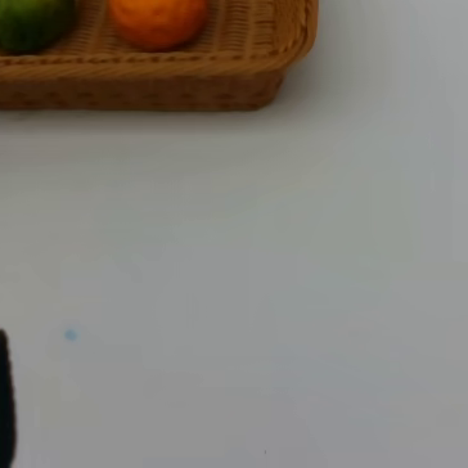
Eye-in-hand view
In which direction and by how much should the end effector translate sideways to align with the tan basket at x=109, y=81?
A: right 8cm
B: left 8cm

B

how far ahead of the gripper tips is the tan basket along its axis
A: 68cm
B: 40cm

B

